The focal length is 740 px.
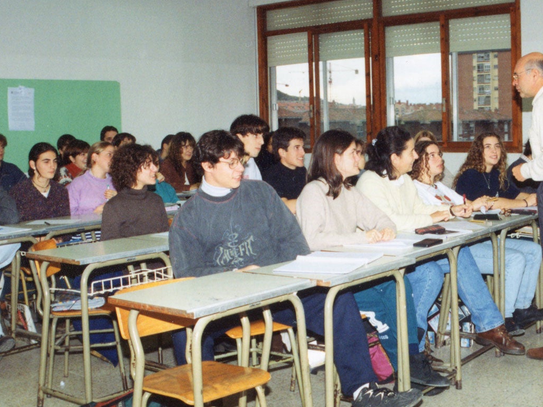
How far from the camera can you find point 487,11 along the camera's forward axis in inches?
286

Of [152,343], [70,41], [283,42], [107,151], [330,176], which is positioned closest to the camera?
[330,176]

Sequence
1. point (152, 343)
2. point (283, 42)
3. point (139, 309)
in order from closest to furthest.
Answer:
point (139, 309) < point (152, 343) < point (283, 42)

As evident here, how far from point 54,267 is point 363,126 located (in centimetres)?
525

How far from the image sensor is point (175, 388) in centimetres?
228

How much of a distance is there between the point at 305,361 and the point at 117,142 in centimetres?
388

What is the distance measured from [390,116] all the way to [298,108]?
1.30m

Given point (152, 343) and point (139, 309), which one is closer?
point (139, 309)

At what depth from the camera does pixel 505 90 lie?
7.32m

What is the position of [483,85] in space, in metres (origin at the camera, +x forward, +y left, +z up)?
(7.49, -2.17, 1.20)

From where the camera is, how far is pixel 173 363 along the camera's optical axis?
3.99 m

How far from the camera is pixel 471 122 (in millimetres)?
7579

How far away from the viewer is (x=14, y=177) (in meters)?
6.46

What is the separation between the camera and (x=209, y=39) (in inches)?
341

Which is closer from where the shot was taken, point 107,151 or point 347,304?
point 347,304

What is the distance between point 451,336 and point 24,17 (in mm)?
5225

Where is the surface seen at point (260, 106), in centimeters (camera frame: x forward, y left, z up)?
(924, 13, 122)

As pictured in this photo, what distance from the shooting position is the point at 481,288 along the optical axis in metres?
3.74

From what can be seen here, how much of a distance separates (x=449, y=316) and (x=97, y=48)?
4.92 metres

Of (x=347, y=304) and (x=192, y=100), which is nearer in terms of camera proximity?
(x=347, y=304)

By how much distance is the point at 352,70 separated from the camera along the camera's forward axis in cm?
842

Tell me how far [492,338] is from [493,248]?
467 millimetres

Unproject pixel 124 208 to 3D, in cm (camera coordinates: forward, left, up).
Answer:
(409, 81, -3)
